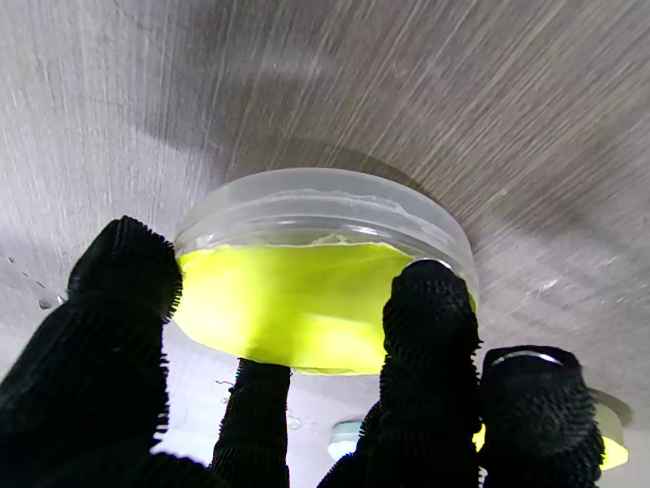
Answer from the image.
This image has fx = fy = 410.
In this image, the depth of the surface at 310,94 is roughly 98 millimeters.
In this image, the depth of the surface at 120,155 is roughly 130 millimeters.
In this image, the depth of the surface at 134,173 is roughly 135 millimeters.
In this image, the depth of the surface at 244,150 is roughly 117 millimeters.
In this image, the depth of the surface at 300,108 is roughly 102 millimeters.
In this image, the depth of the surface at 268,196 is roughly 93 millimeters.
